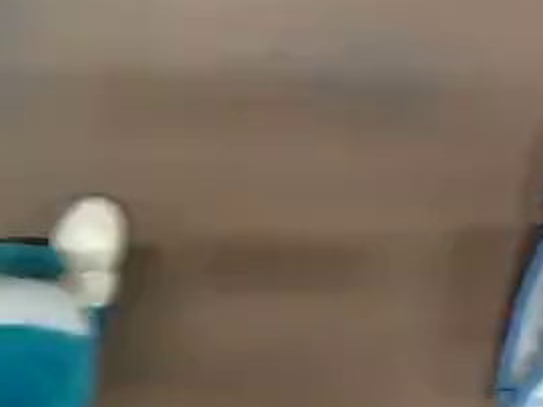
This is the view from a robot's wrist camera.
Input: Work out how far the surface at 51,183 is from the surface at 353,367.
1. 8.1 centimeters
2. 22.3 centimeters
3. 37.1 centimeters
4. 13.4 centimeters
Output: 2
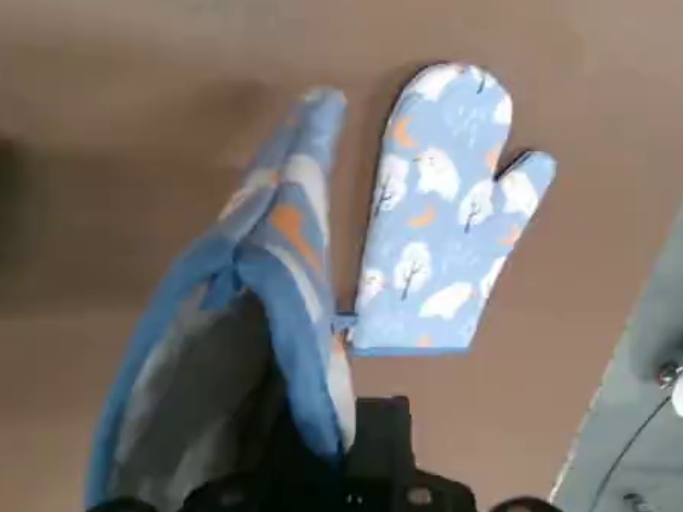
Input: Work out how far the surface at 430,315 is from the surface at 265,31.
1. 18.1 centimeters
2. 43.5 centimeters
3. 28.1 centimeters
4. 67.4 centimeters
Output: 3
